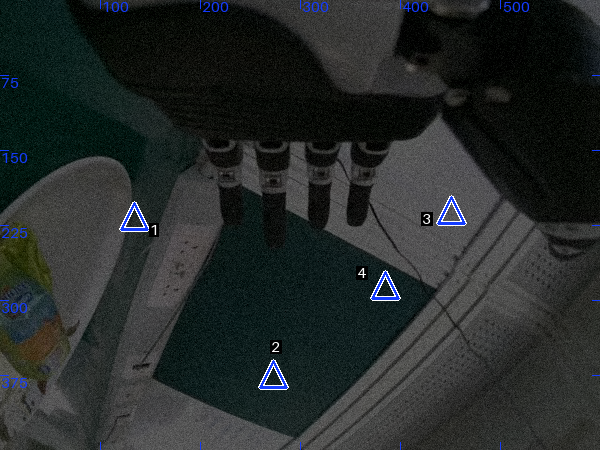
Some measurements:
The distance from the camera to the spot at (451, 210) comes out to 24.5 inches.
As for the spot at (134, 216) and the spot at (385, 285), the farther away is the spot at (385, 285).
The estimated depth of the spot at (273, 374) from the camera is 31.1 inches.
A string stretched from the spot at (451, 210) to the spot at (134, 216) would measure 19.8 inches.
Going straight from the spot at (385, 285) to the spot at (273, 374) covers 13.2 inches.
